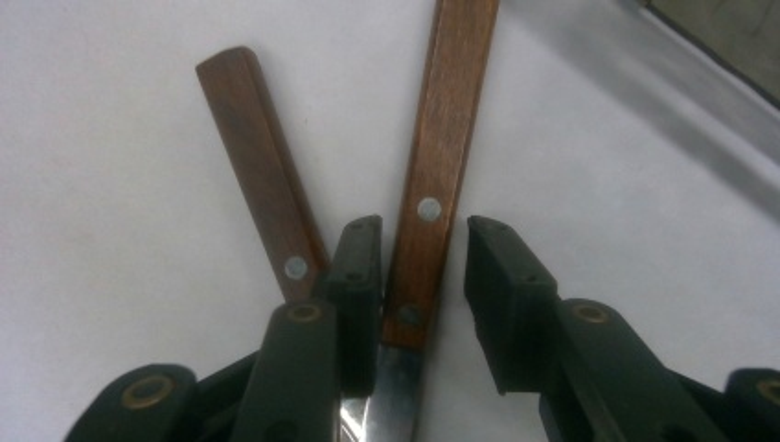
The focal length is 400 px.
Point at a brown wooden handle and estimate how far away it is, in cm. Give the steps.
Position in the image: (229, 72)
Opposite edges: (240, 183), (294, 163)
Apparent size = √((294 − 240)² + (183 − 163)²) = 58 px
Actual size ≈ 1.5 cm
Distance = focal length × actual size ÷ apparent size = 400 × 1.5 ÷ 58 = 10.3 cm
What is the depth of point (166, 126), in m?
0.117
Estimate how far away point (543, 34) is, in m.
0.110
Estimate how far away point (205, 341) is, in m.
0.117
